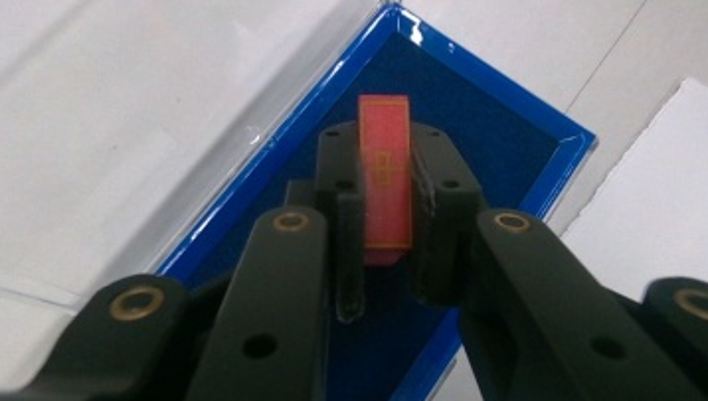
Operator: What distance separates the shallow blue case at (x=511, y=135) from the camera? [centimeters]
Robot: 14 cm
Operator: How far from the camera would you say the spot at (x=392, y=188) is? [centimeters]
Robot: 10 cm
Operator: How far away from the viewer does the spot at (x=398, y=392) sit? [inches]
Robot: 5 in
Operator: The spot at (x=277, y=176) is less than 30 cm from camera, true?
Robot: yes
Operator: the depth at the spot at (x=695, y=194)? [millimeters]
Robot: 151 mm
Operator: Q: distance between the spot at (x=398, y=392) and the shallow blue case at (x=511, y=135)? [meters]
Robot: 0.09 m
